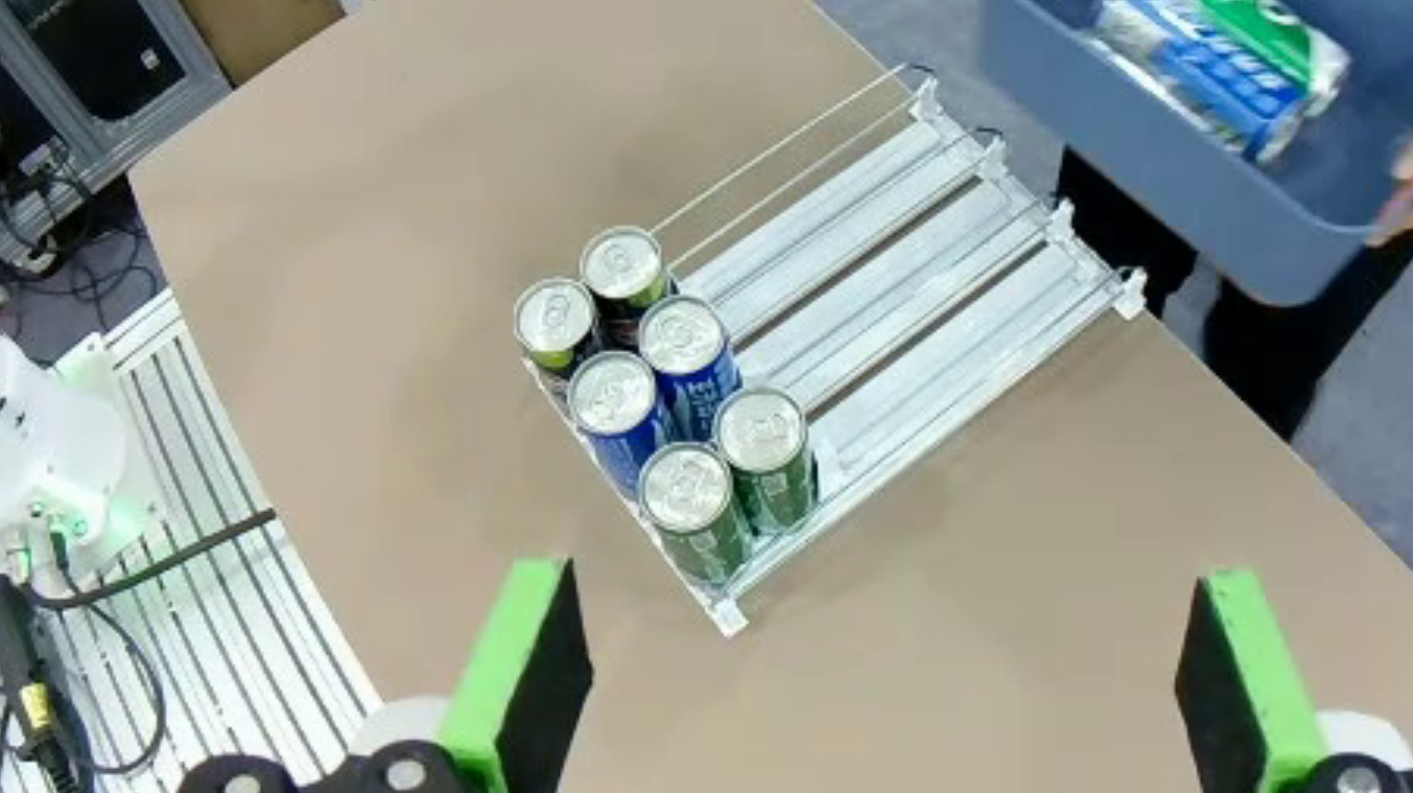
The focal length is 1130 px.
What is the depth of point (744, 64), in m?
0.93
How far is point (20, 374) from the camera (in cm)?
76.3
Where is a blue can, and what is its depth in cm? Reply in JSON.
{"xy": [687, 346], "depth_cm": 64.6}
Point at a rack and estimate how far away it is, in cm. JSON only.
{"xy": [888, 280], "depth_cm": 82.1}
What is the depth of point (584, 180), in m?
0.88
